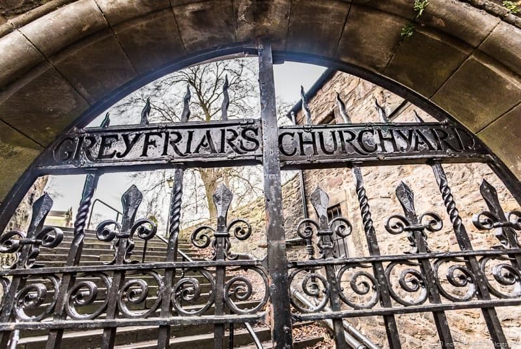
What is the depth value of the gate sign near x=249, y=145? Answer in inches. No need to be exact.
Its depth is about 56 inches.
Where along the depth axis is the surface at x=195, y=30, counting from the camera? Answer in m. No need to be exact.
About 1.55 meters from the camera.
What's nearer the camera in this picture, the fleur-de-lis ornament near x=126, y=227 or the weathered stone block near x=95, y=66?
Looks like the fleur-de-lis ornament.
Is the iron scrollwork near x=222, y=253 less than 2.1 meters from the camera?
yes
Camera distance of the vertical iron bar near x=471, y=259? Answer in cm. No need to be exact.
The vertical iron bar near x=471, y=259 sits about 124 centimeters away.
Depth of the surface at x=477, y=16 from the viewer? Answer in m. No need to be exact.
I'd say 1.31 meters.
